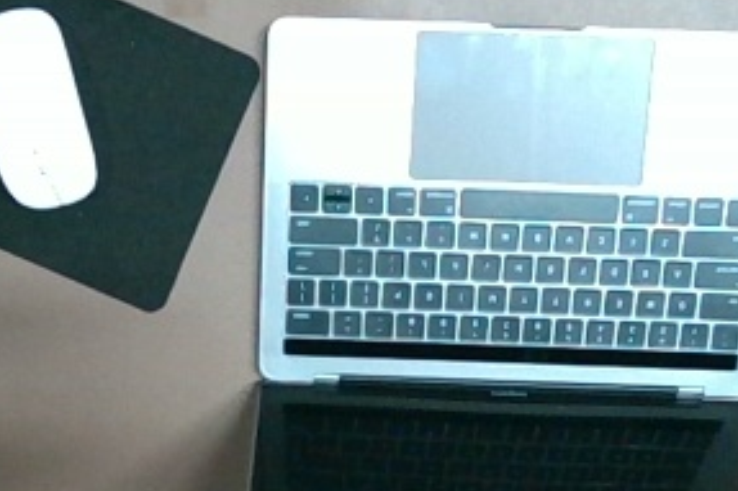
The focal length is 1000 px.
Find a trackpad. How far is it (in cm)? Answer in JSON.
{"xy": [513, 109], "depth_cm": 57.0}
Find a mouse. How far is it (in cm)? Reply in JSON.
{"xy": [21, 83], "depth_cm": 56.0}
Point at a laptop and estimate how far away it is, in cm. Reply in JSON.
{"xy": [520, 227], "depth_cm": 58.4}
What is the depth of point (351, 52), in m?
0.565
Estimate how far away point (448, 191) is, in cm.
58.0
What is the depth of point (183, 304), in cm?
60.5
